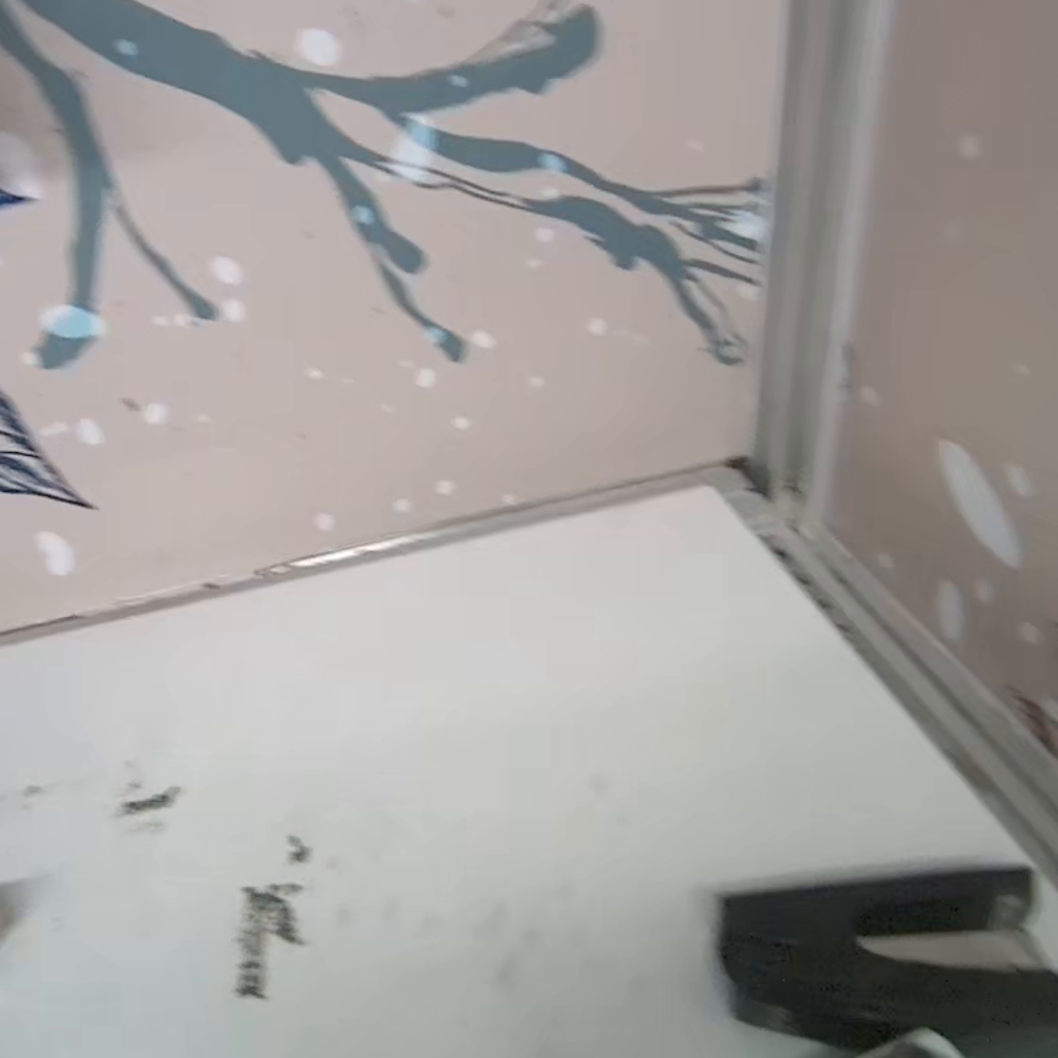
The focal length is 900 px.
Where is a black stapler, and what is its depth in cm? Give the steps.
Pixel: (892, 968)
Edge pixels: (719, 964), (1046, 964)
Span in the image = 1046 - 719 = 327 px
Physical span ≈ 9.8 cm
Depth = focal length * physical span / span in the image = 900 * 9.8 / 327 = 27.0 cm
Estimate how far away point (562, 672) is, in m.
0.44
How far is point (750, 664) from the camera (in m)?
0.43
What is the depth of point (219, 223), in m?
0.48
